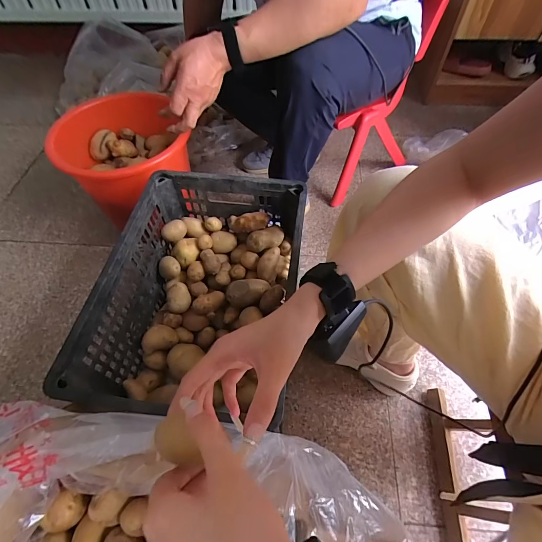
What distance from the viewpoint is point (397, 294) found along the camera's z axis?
421 millimetres

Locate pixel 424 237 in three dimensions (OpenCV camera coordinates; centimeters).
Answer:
(15.3, -3.3, 32.2)

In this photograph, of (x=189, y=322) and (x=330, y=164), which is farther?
(x=330, y=164)

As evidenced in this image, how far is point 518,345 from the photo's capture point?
1.262ft

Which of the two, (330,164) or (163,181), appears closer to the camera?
(163,181)

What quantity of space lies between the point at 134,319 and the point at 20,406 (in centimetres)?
28.6

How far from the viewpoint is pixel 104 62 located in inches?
49.70

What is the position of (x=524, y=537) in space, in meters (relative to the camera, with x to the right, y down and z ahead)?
(0.259, 0.272, 0.330)

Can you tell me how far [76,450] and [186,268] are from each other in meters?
0.43

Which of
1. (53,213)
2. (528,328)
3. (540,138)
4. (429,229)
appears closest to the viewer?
(540,138)

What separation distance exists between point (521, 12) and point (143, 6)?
1.45 m

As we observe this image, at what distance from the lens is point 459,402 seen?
70.0 cm

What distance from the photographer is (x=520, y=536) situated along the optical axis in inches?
13.08

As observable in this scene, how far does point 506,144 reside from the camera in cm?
28.1

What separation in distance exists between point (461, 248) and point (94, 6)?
5.922ft

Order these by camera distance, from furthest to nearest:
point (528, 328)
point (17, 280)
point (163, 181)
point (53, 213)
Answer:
point (53, 213) → point (17, 280) → point (163, 181) → point (528, 328)

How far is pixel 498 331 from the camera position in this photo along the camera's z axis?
385mm

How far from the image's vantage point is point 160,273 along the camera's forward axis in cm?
74.3

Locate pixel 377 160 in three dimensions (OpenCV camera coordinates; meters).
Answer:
(0.386, -0.399, 1.166)

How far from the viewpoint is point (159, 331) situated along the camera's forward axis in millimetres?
673

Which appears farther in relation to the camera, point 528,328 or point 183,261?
point 183,261

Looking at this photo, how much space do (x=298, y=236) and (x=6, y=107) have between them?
1.55 m

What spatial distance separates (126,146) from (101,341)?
1.839ft
